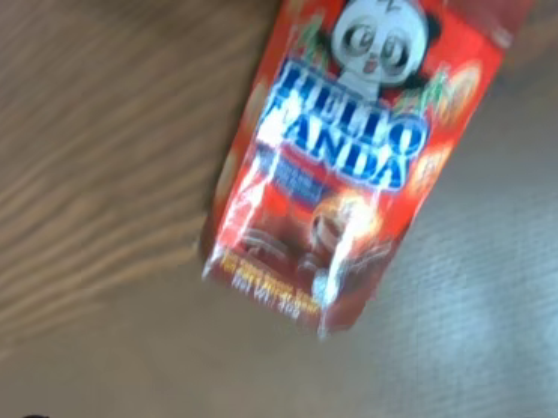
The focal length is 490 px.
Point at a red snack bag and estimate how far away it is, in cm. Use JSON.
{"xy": [379, 66], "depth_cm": 15.0}
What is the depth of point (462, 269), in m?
0.213
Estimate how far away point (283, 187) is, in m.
0.177
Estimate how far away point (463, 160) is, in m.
0.196
